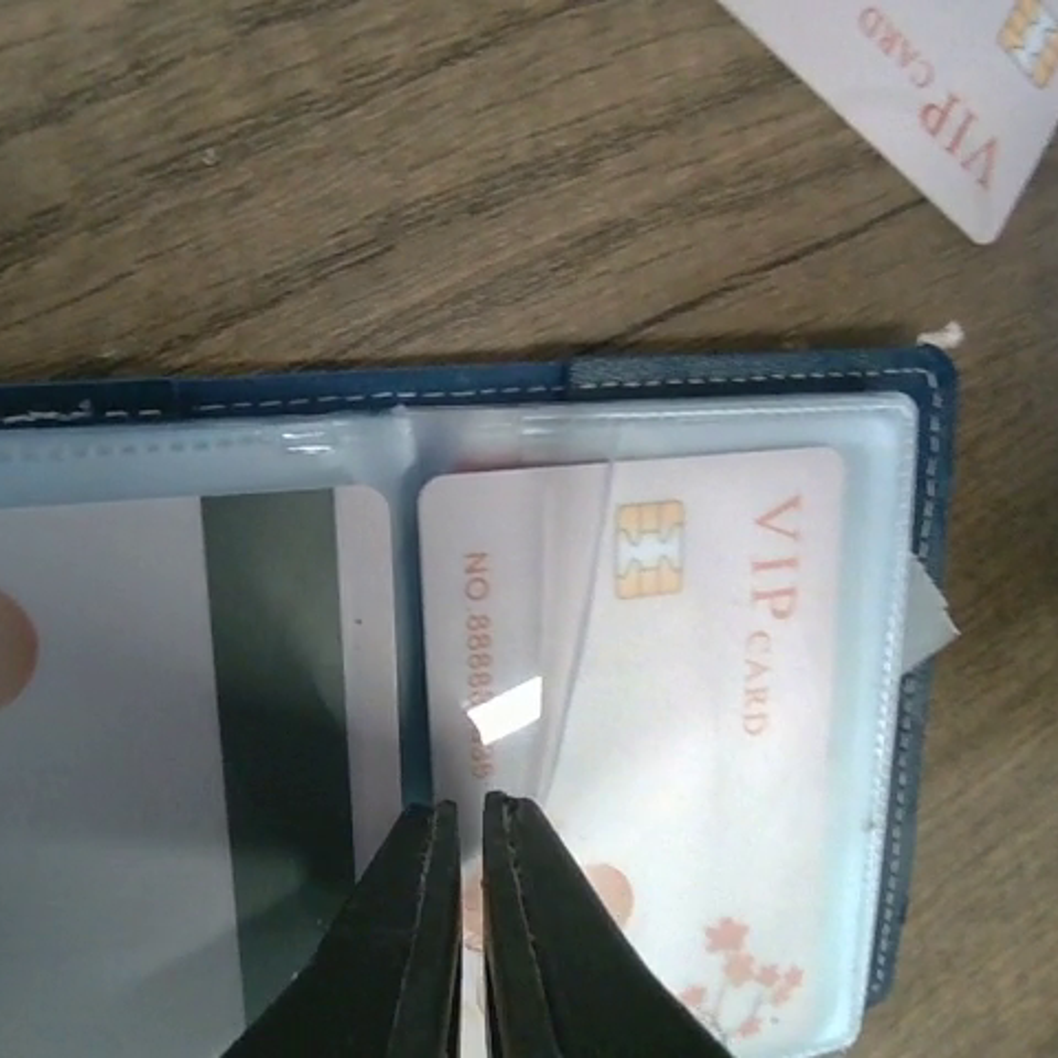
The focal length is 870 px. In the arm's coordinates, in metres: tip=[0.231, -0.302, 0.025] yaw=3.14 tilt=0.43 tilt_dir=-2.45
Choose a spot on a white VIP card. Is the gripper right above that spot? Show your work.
White VIP card: at (45, 717)
Spot straight below the gripper: (456, 826)
Gap right in the picture ≈ -0.042 m
Gap up in the picture ≈ 0.019 m
Picture right, in the arm's axes = (cos(yaw), sin(yaw)) = (cos(3.14), sin(3.14)) = (-1.000, 0.002)
Picture up, in the arm's axes = (-sin(yaw), cos(yaw)) = (-0.002, -1.000)
Move = gap right · picture right + gap up · picture up = -0.042 · (-1.000, 0.002) + 0.019 · (-0.002, -1.000) = (0.042, -0.019) m
New position = tip + move = (0.231, -0.302) + (0.042, -0.019) = (0.273, -0.321) m
Length of the move = √(0.042² + (-0.019)²) = 0.046 m
Lined up (within 0.02 m)? 0.046 ≥ 0.02, so no
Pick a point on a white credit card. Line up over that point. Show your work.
White credit card: at (662, 594)
Spot straight below the gripper: (456, 826)
Gap right in the picture ≈ 0.027 m
Gap up in the picture ≈ 0.026 m
Picture right, in the arm's axes = (cos(yaw), sin(yaw)) = (cos(3.14), sin(3.14)) = (-1.000, 0.002)
Picture up, in the arm's axes = (-sin(yaw), cos(yaw)) = (-0.002, -1.000)
Move = gap right · picture right + gap up · picture up = 0.027 · (-1.000, 0.002) + 0.026 · (-0.002, -1.000) = (-0.027, -0.026) m
New position = tip + move = (0.231, -0.302) + (-0.027, -0.026) = (0.204, -0.328) m
Length of the move = √((-0.027)² + (-0.026)²) = 0.037 m
Lined up to begin with (within 0.02 m)? 0.037 ≥ 0.02, so no
